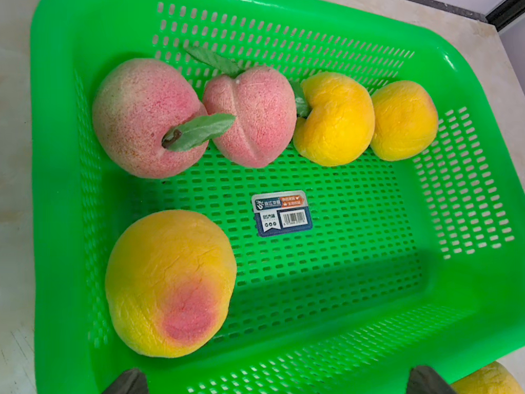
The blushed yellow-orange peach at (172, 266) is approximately 67 mm in width.
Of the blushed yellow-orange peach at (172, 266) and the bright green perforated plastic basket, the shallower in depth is the blushed yellow-orange peach.
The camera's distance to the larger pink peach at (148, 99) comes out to 203 mm.
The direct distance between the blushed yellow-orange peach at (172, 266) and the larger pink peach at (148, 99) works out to 91 mm.
